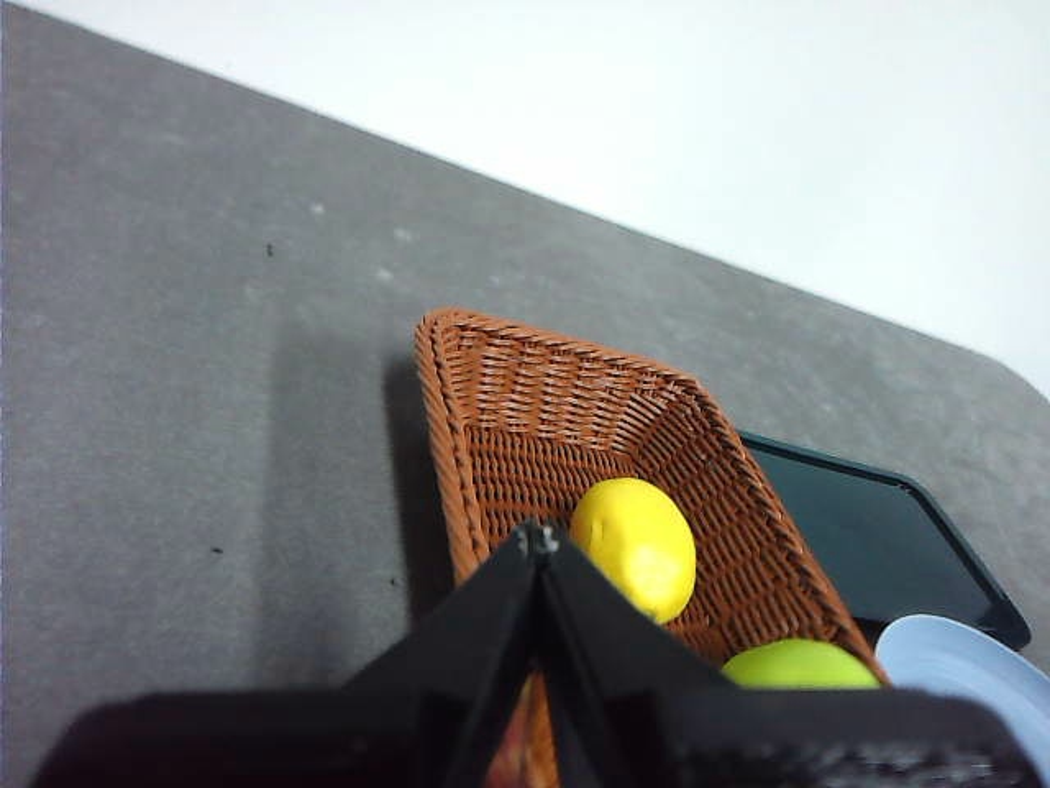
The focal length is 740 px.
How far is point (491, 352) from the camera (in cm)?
41.2
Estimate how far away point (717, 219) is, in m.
0.834
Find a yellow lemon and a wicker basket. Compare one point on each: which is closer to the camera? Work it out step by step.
Yellow lemon: pixel (629, 526), depth ≈ 32.5 cm
Wicker basket: pixel (537, 414), depth ≈ 43.5 cm
Comparison: 32.5 < 43.5
Closer: yellow lemon
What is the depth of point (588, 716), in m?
0.083
